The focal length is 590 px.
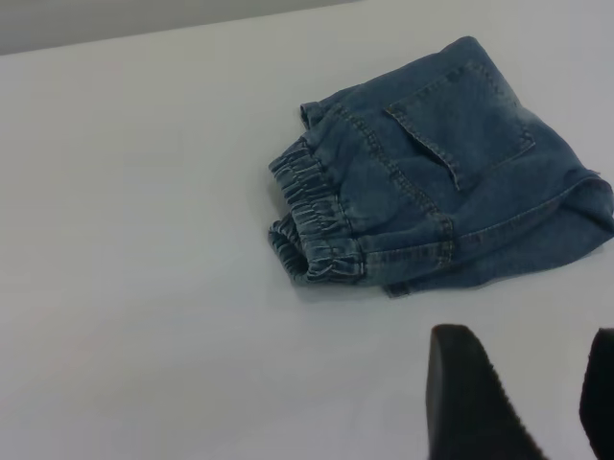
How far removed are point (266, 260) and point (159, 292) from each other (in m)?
0.092

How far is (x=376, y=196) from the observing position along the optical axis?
0.503 metres

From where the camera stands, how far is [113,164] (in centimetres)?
55.3

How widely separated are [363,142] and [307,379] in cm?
21.8

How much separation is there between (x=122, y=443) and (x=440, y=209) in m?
0.305

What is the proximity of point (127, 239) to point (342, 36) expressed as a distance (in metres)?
0.358

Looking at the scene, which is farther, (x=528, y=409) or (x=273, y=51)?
(x=273, y=51)

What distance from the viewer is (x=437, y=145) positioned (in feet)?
1.764

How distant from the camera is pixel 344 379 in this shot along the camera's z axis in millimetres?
447

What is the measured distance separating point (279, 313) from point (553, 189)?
257 millimetres

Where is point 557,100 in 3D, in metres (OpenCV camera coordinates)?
(0.270, -0.151, 0.655)

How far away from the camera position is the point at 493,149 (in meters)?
0.538

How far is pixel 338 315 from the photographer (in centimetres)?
47.8

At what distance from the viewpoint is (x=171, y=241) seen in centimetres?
50.8

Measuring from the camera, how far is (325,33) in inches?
27.25

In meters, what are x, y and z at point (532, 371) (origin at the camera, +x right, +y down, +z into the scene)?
(0.171, 0.106, 0.463)

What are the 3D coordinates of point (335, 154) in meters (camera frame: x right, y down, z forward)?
(0.020, -0.074, 0.530)

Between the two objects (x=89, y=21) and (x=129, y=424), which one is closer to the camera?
(x=129, y=424)

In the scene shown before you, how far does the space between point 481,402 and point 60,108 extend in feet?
1.926

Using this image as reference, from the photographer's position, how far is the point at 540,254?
512mm

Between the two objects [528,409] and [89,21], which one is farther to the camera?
[89,21]
